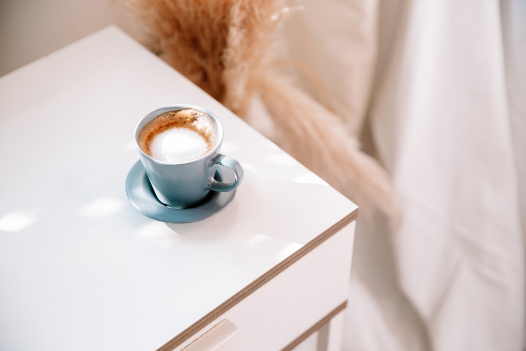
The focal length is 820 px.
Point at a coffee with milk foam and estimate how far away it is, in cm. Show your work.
Pixel: (179, 136)
Edge pixels: (138, 142), (217, 131)
Apparent size = √((217 − 138)² + (142 − 131)²) = 80 px
True size ≈ 8.3 cm
Distance = focal length × true size / apparent size = 820 × 8.3 / 80 = 85.1 cm
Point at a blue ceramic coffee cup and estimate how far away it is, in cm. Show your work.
Pixel: (190, 172)
Edge pixels: (135, 139), (232, 190)
Apparent size = √((232 − 135)² + (190 − 139)²) = 110 px
True size ≈ 11.4 cm
Distance = focal length × true size / apparent size = 820 × 11.4 / 110 = 85.0 cm
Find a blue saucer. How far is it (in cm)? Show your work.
Pixel: (168, 213)
Edge pixels: (126, 192), (223, 208)
Apparent size = √((223 − 126)² + (208 − 192)²) = 98 px
True size ≈ 10.5 cm
Distance = focal length × true size / apparent size = 820 × 10.5 / 98 = 87.9 cm
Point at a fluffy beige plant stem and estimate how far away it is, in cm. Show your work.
Pixel: (326, 148)
Edge pixels: (258, 79), (399, 223)
Apparent size = √((399 − 258)² + (223 − 79)²) = 202 px
True size ≈ 29.2 cm
Distance = focal length × true size / apparent size = 820 × 29.2 / 202 = 118.5 cm
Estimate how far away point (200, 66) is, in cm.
110.4
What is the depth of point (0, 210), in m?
0.889
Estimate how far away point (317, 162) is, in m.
1.215
